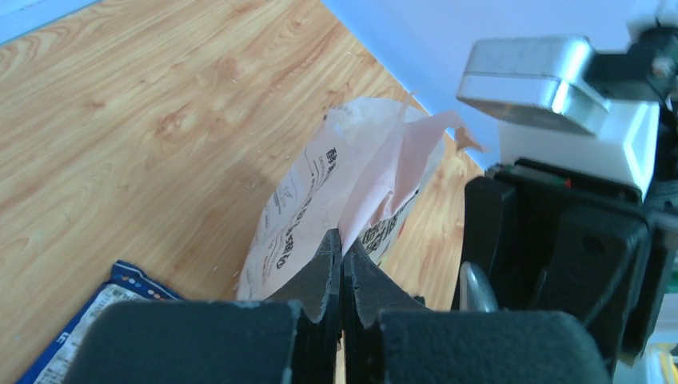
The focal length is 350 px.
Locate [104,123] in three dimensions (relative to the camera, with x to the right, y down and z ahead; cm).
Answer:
(-25.1, -7.5, 35.7)

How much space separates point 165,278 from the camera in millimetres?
344

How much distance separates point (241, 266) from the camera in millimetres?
387

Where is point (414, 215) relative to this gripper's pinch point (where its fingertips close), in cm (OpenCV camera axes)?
(11.2, 1.5, 40.5)

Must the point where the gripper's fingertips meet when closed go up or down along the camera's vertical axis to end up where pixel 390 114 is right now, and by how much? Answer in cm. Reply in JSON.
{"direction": "up", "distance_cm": 5.5}

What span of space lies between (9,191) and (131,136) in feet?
0.366

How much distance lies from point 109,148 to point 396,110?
0.329m

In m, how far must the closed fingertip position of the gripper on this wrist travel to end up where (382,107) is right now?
0.067

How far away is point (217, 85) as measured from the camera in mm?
440

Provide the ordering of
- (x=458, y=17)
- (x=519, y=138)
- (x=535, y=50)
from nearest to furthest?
1. (x=535, y=50)
2. (x=519, y=138)
3. (x=458, y=17)

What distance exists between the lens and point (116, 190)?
34.4 centimetres

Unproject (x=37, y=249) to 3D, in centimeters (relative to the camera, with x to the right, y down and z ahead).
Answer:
(-26.9, 4.7, 29.9)

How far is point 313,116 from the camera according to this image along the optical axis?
0.507m

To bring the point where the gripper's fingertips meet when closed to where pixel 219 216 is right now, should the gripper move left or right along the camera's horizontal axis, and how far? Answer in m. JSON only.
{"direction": "left", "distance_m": 0.141}

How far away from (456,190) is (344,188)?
51.4cm

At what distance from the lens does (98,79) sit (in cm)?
36.6

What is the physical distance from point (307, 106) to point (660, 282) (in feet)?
1.474

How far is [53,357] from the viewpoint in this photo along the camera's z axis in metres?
0.265

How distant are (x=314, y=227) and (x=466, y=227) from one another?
0.074 metres

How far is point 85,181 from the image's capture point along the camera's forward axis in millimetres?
333

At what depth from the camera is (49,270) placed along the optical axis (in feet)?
0.980

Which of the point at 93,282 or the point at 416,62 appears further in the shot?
the point at 416,62

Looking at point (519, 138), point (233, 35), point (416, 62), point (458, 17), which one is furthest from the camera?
point (416, 62)

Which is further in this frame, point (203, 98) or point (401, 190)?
point (203, 98)

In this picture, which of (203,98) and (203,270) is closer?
(203,270)

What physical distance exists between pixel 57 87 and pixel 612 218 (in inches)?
18.08

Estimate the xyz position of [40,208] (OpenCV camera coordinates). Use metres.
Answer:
(-0.275, 0.012, 0.308)
